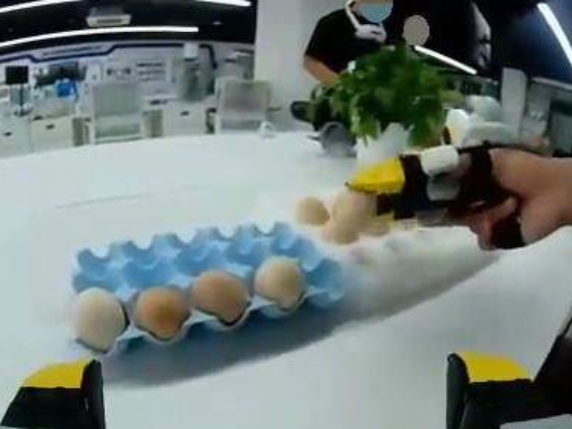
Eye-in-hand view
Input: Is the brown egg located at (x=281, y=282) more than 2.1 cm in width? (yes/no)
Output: yes
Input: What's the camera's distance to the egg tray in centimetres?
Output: 26.8 cm
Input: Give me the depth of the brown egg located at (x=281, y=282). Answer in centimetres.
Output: 24.0 cm
